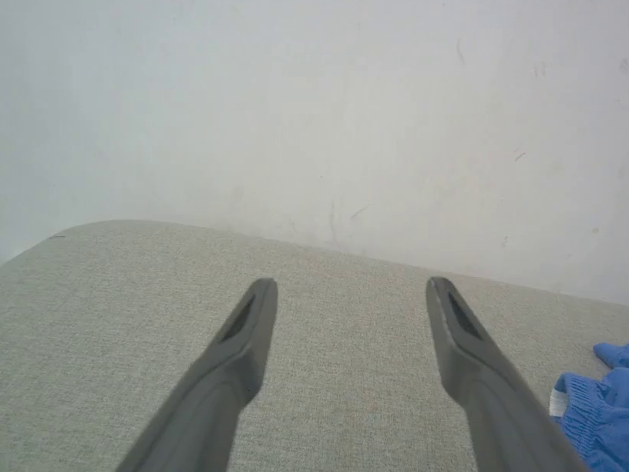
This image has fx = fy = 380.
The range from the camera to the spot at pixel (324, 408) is 235 mm.
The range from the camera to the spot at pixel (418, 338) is 302 mm.
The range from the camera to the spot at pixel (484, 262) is 574 mm.
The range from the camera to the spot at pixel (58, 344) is 281 mm.
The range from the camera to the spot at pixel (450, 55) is 458 mm.
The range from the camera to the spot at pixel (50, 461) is 205 mm.
